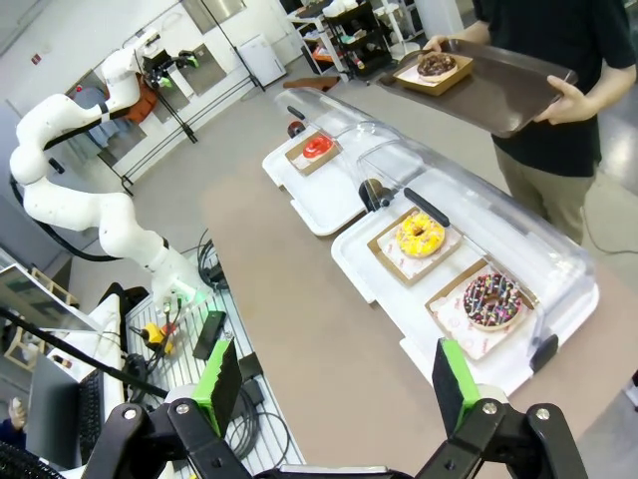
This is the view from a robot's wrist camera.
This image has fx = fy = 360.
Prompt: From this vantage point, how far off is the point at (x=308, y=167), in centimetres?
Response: Around 95.4 centimetres.

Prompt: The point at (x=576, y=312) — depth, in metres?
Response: Around 0.445 metres.

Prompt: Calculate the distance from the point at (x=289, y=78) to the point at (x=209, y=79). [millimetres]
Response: Around 927 millimetres.

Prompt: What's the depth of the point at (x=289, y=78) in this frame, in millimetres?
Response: Around 3805 millimetres.

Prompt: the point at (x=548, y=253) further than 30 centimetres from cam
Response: Yes.

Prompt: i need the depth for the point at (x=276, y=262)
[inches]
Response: Around 32.7 inches.

